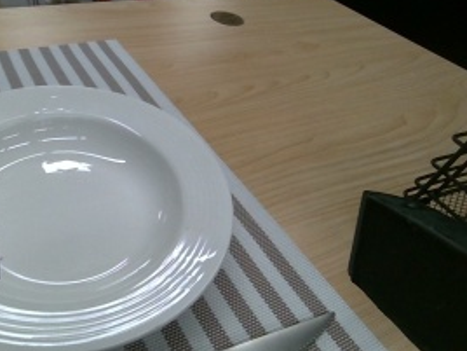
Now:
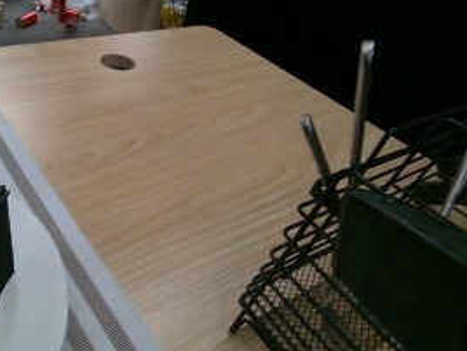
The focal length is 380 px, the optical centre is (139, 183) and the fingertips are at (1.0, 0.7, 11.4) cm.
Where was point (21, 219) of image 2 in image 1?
[179, 131]
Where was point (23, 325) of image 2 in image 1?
[196, 210]
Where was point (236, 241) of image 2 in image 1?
[362, 177]
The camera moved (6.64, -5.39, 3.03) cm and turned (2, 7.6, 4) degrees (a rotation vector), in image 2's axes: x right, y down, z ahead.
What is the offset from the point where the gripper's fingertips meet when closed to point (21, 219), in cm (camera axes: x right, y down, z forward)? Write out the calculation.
Same point in image 1: (179, 131)
Lens distortion: small
Corrected for the turn = (179, 131) rotated by (-2, -7.6, -4) degrees = (125, 144)
Shift in x = 125 - 21 = 104 px
Pixels from centre = 125 - 139 = -14 px
Depth = (focal length * move right - pixels from centre * move ahead) / shift = (380 * 6.64 - (-14) * 3.03) / 104 = (2523.2 - (-42.42)) / 104 = 2565.62 / 104 = 24.7 cm
Right of the camera = (x - centre x) * depth / focal length = (21 - 139) * 24.7 / 380 = -7.7 cm
Down from the camera = (y - centre y) * depth / focal length = (219 - 183) * 24.7 / 380 = 2.3 cm
Offset = (right, down, depth) - fingertips = (-7.7, 2.3, 24.7) - (1.0, 0.7, 11.4) = (-8.7, 1.6, 13.3) cm
Would closing now pinch that exact spot? no
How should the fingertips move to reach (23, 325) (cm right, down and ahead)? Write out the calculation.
Same point in image 1: (196, 210)
Lens distortion: small
Corrected for the turn = (196, 210) rotated by (-2, -7.6, -4) degrees = (147, 221)
Shift in x = 147 - 23 = 124 px
Pixels from centre = 147 - 139 = 8 px
Depth = (focal length * move right - pixels from centre * move ahead) / shift = (380 * 6.64 - 8 * 3.03) / 124 = (2523.2 - 24.24) / 124 = 2498.96 / 124 = 20.2 cm
Right of the camera = (x - centre x) * depth / focal length = (23 - 139) * 20.2 / 380 = -6.2 cm
Down from the camera = (y - centre y) * depth / focal length = (325 - 183) * 20.2 / 380 = 7.5 cm
Offset = (right, down, depth) - fingertips = (-6.2, 7.5, 20.2) - (1.0, 0.7, 11.4) = (-7.2, 6.8, 8.8) cm
Would closing now pinch that exact spot? no
